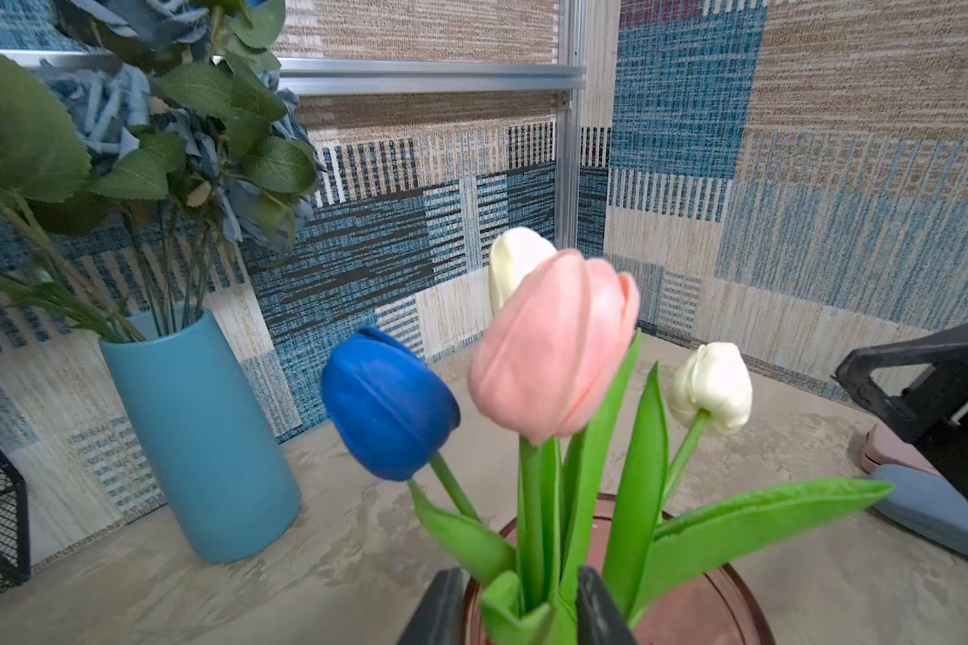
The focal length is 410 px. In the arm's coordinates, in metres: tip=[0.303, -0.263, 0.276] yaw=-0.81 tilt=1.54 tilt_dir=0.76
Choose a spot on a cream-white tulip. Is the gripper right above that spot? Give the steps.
Cream-white tulip: at (520, 249)
Where the gripper would land: below the image
Gap right in the image ≈ 0.006 m
Gap up in the image ≈ 0.077 m
Image right, in the arm's axes = (cos(yaw), sin(yaw)) = (cos(-0.81), sin(-0.81)) = (0.689, -0.724)
Image up, in the arm's axes = (-sin(yaw), cos(yaw)) = (0.724, 0.689)
Move = gap right × image right + gap up × image up = 0.006 × (0.689, -0.724) + 0.077 × (0.724, 0.689) = (0.060, 0.049) m
Goal = tip + move = (0.303, -0.263) + (0.060, 0.049) = (0.363, -0.214) m
Length of the move = √(0.060² + 0.049²) = 0.077 m
Lined up (within 0.02 m)? 0.077 ≥ 0.02, so no
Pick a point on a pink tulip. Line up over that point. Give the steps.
Pink tulip: at (557, 341)
Where the gripper would land: below the image
Gap right in the image ≈ 0.012 m
Gap up in the image ≈ 0.019 m
Image right, in the arm's axes = (cos(yaw), sin(yaw)) = (cos(-0.81), sin(-0.81)) = (0.689, -0.724)
Image up, in the arm's axes = (-sin(yaw), cos(yaw)) = (0.724, 0.689)
Move = gap right × image right + gap up × image up = 0.012 × (0.689, -0.724) + 0.019 × (0.724, 0.689) = (0.022, 0.004) m
Goal = tip + move = (0.303, -0.263) + (0.022, 0.004) = (0.325, -0.259) m
Length of the move = √(0.022² + 0.004²) = 0.022 m
Lined up already (within 0.02 m)? 0.022 ≥ 0.02, so no
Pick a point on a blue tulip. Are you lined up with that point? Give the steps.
Blue tulip: at (393, 409)
Where the gripper would land: below the image
Gap right in the image ≈ -0.033 m
Gap up in the image ≈ 0.040 m
Image right, in the arm's axes = (cos(yaw), sin(yaw)) = (cos(-0.81), sin(-0.81)) = (0.689, -0.724)
Image up, in the arm's axes = (-sin(yaw), cos(yaw)) = (0.724, 0.689)
Move = gap right × image right + gap up × image up = -0.033 × (0.689, -0.724) + 0.040 × (0.724, 0.689) = (0.006, 0.051) m
Goal = tip + move = (0.303, -0.263) + (0.006, 0.051) = (0.309, -0.212) m
Length of the move = √(0.006² + 0.051²) = 0.051 m
Lined up (within 0.02 m)? 0.051 ≥ 0.02, so no
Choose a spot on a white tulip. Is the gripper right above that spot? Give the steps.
White tulip: at (712, 381)
Where the gripper would land: below the image
Gap right in the image ≈ 0.091 m
Gap up in the image ≈ 0.098 m
Image right, in the arm's axes = (cos(yaw), sin(yaw)) = (cos(-0.81), sin(-0.81)) = (0.689, -0.724)
Image up, in the arm's axes = (-sin(yaw), cos(yaw)) = (0.724, 0.689)
Move = gap right × image right + gap up × image up = 0.091 × (0.689, -0.724) + 0.098 × (0.724, 0.689) = (0.134, 0.002) m
Goal = tip + move = (0.303, -0.263) + (0.134, 0.002) = (0.437, -0.261) m
Length of the move = √(0.134² + 0.002²) = 0.134 m
Lined up (within 0.02 m)? 0.134 ≥ 0.02, so no
